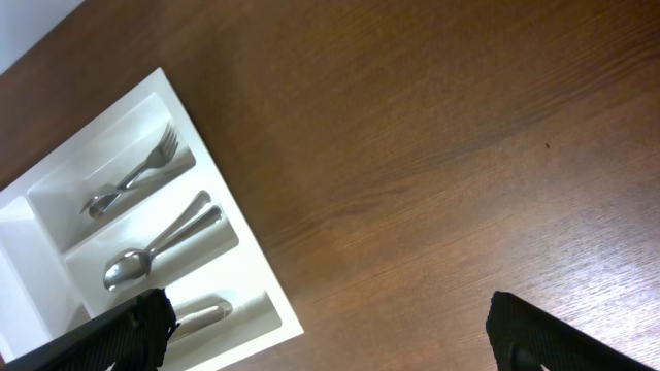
estimated 3D distance, the spot at (74, 353) to the spot at (576, 334) - 98 millimetres
distance the spot at (469, 348) to the spot at (236, 329) - 275 millimetres
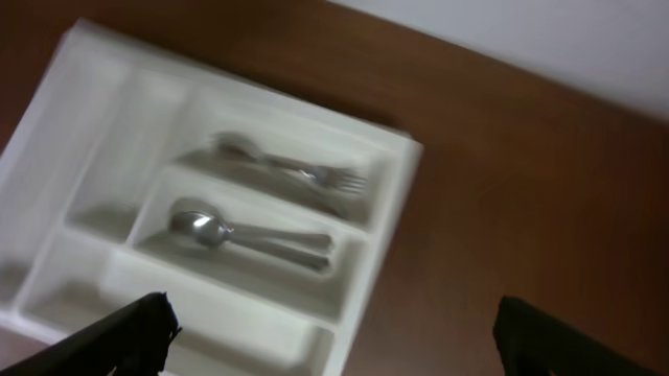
estimated 3D distance, the spot at (46, 107) to the spot at (94, 196) - 122 millimetres
distance the spot at (147, 34) to the spot at (545, 245) - 585 millimetres
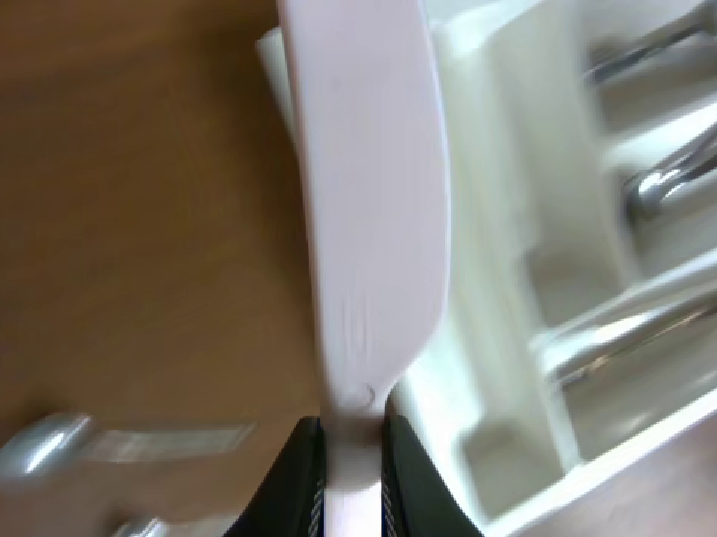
estimated 3D distance, the spot at (535, 421) to the spot at (130, 366) - 262 millimetres
distance the spot at (136, 328) to the spot at (75, 410) - 59 millimetres
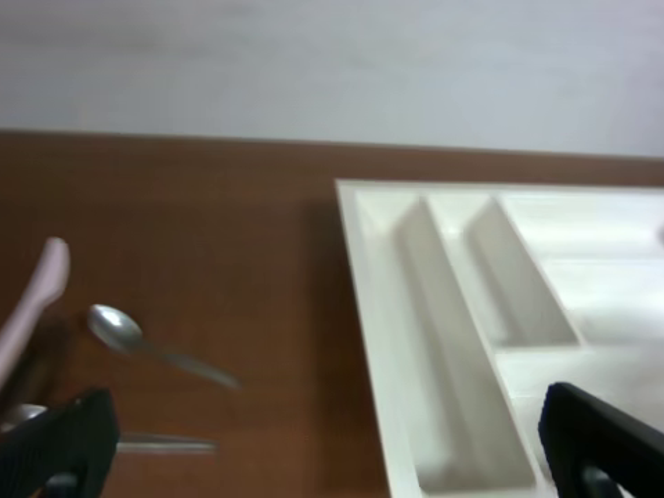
estimated 3D distance, the spot at (13, 419) to the spot at (139, 242) - 196 millimetres
distance the spot at (228, 103) to the spot at (347, 318) - 361 millimetres
